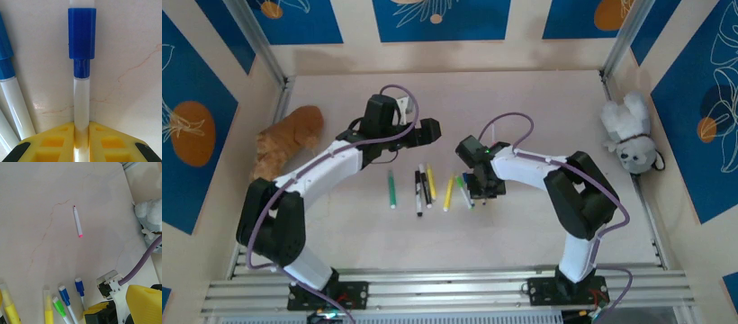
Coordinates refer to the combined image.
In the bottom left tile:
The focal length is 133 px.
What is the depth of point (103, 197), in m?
0.459
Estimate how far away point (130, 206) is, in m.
0.572
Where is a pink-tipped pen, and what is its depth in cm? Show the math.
Pixel: (77, 221)
Edge pixels: (74, 205), (81, 237)
Apparent span = √((81 − 74)² + (237 − 205)²) = 33 px
True span ≈ 8.9 cm
Depth = focal length × true span / apparent span = 133 × 8.9 / 33 = 35.9 cm
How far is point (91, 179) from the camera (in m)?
0.441
